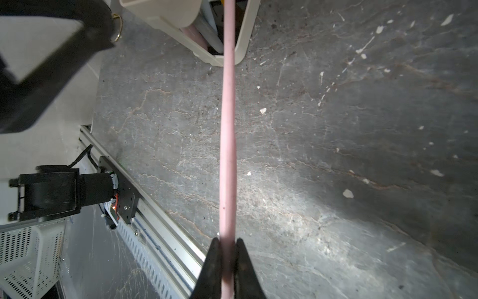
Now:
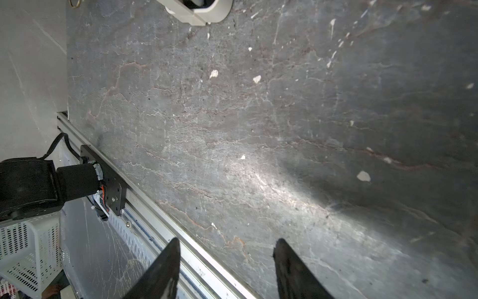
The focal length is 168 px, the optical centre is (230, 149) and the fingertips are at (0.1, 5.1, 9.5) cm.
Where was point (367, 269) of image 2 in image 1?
[353, 277]
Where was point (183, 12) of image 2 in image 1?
[206, 56]
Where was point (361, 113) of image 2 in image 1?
[344, 142]
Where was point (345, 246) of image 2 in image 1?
[335, 255]
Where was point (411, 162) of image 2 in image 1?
[383, 183]
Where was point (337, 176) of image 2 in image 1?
[327, 193]
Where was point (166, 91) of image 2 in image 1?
[186, 114]
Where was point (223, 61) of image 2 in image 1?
[236, 94]
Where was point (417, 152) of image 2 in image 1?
[388, 175]
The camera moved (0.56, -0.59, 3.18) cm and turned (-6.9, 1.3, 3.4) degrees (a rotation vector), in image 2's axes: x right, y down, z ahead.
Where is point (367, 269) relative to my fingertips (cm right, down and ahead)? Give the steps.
Same point in image 1: (353, 277)
Lens distortion: small
Without the rotation = (353, 277) rotated by (6.9, -1.3, -3.4) degrees = (344, 239)
Shift in y = 239 - 269 = -30 px
Pixels from centre = 239 - 149 = 90 px
Depth = (focal length * move down - pixels from centre * move ahead) / shift = (168 * (-0.59) - 90 * 3.18) / (-30) = (-99.12 - 286.2) / (-30) = -385.32 / (-30) = 12.8 cm
Right of the camera: about 10.5 cm
Down from the camera: about 8.5 cm
From the fingertips = (right, down, depth) - fingertips = (10.5, 8.5, 12.8) - (0.1, 5.1, 9.5) = (10.4, 3.4, 3.3) cm
Between the fingers? no
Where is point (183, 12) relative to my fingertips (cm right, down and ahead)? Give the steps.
Same point in image 1: (206, 56)
Lens distortion: small
Without the rotation = (206, 56) rotated by (6.9, -1.3, -3.4) degrees = (193, 29)
Shift in y = 29 - 12 = 17 px
Pixels from centre = 29 - 149 = -120 px
Depth = (focal length * move down - pixels from centre * move ahead) / shift = (168 * (-0.59) - (-120) * 3.18) / 17 = (-99.12 - (-381.6)) / 17 = 282.48 / 17 = 16.6 cm
Right of the camera: about -4.6 cm
Down from the camera: about -12.7 cm
From the fingertips = (right, down, depth) - fingertips = (-4.6, -12.7, 16.6) - (0.1, 5.1, 9.5) = (-4.7, -17.8, 7.1) cm
Between the fingers? no
